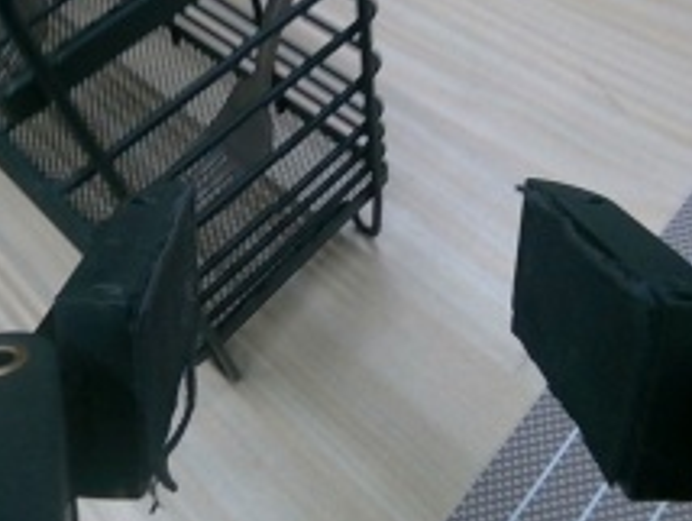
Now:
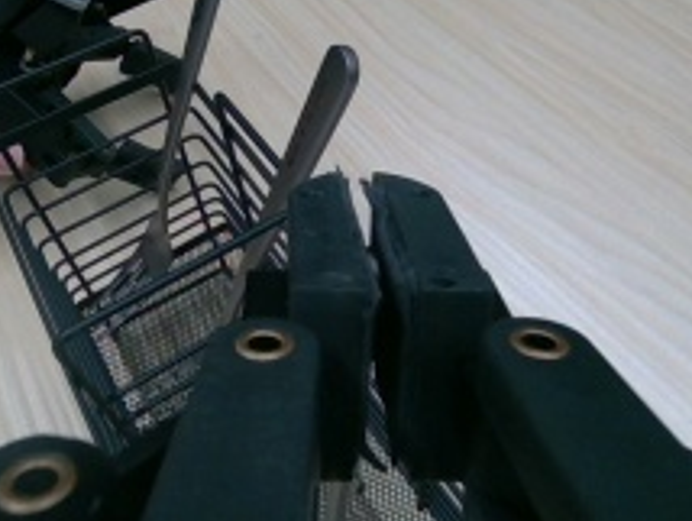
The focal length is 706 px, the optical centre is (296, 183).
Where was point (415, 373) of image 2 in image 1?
on the gripper
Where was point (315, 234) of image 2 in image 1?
on the gripper
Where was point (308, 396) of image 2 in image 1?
on the gripper
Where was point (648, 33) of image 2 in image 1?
out of view
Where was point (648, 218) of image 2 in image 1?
out of view
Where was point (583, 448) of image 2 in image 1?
on the gripper
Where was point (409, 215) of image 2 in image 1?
on the gripper
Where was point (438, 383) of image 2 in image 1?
on the gripper
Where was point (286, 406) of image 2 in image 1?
on the gripper
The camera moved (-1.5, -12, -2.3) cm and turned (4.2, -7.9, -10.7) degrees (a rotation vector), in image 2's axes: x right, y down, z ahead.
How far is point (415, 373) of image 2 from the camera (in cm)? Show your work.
In image 1: it moves with the camera, so can't triangulate
Estimated depth ≈ 7.8 cm
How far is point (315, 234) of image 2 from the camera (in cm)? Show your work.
In image 1: it moves with the camera, so can't triangulate
Estimated depth ≈ 9.0 cm
